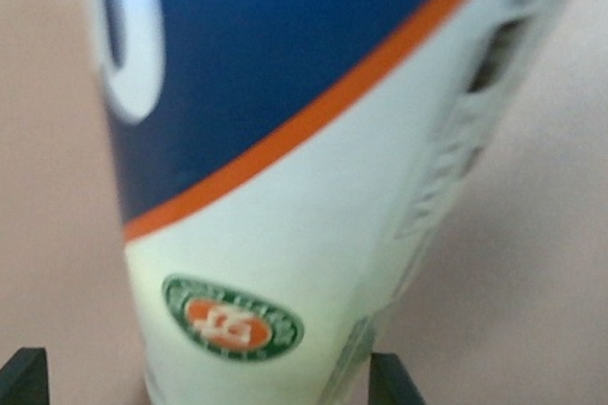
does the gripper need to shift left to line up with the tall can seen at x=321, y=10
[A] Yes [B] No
[B]
